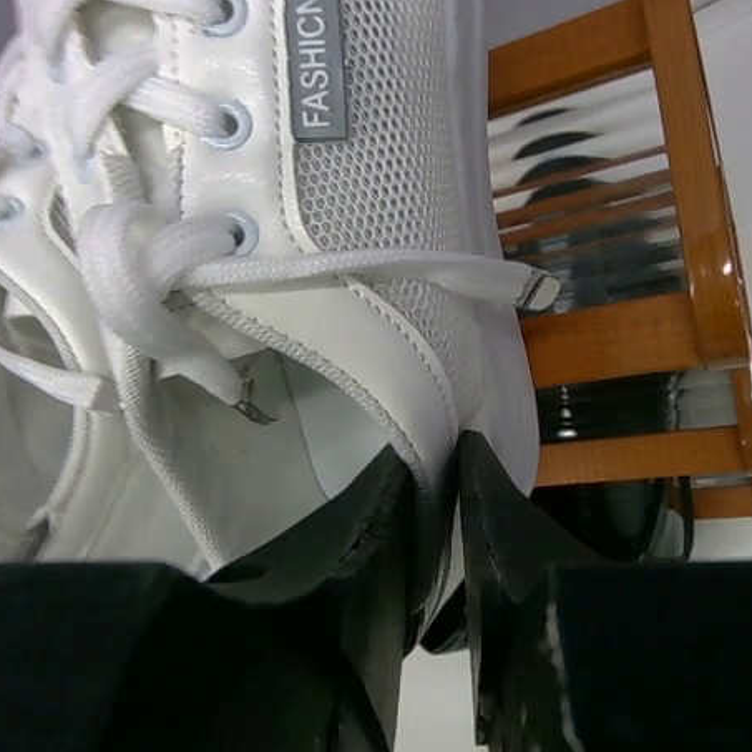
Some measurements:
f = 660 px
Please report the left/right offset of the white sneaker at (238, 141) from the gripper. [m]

0.04 left

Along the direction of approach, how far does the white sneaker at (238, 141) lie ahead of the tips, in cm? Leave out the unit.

4

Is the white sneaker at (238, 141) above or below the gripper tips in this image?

above

